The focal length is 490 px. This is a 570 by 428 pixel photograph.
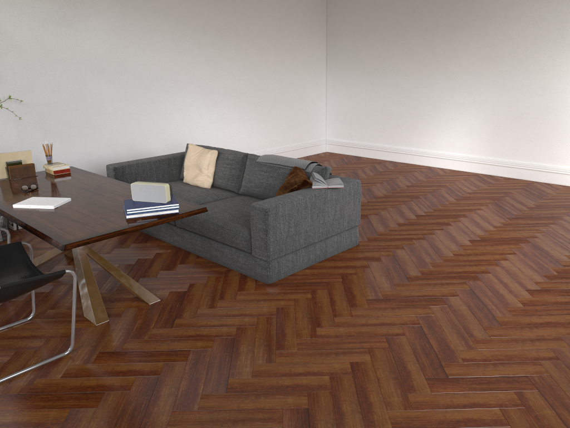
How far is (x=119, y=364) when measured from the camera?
2969 mm

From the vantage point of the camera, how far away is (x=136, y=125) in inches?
264

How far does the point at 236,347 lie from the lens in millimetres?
3124

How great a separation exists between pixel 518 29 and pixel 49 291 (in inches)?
261

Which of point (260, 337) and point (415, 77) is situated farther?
point (415, 77)

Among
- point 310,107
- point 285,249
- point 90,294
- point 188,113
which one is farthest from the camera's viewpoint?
point 310,107

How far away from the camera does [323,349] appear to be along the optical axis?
3088 mm

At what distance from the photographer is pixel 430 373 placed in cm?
283

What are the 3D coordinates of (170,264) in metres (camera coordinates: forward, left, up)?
(4.42, 1.02, -0.36)

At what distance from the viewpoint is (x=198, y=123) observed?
7416 millimetres

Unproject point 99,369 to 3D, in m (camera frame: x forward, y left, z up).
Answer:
(2.93, 1.10, -0.86)

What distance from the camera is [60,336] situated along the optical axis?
10.8 ft

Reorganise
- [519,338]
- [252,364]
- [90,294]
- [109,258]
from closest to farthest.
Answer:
[252,364]
[519,338]
[90,294]
[109,258]

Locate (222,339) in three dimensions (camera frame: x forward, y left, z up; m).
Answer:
(3.22, 0.41, -0.75)

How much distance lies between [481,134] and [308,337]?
5512mm

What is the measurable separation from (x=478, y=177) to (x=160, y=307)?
18.0ft

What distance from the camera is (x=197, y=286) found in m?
3.98

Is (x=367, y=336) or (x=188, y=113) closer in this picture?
(x=367, y=336)

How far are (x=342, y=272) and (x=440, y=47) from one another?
16.4ft

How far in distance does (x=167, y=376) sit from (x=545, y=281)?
3.00 m

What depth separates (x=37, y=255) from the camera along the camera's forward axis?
470 cm

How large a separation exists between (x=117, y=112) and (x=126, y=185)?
109 inches

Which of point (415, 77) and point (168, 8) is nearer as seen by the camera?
point (168, 8)
